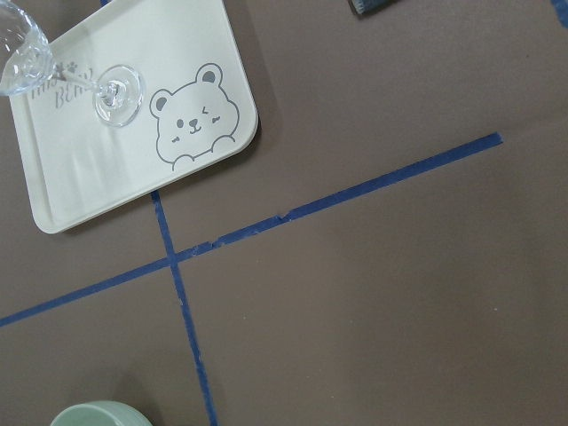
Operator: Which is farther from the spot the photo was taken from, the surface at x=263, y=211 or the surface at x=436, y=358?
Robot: the surface at x=263, y=211
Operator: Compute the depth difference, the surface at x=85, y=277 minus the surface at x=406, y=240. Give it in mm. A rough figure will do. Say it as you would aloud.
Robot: one hundred thirty-one millimetres
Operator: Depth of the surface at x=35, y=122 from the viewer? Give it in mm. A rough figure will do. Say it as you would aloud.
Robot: five hundred thirteen millimetres
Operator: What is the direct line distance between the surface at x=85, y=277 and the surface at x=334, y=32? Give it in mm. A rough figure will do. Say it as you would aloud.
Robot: three hundred seventy-seven millimetres
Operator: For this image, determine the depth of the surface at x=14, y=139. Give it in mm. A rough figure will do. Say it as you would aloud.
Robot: five hundred twenty-eight millimetres
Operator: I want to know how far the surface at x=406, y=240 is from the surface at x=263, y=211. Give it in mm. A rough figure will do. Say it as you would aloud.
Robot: one hundred thirty-four millimetres
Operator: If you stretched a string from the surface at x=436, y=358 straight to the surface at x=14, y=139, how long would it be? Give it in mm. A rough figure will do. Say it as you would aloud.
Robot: five hundred fifty-two millimetres
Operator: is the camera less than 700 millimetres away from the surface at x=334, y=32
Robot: yes
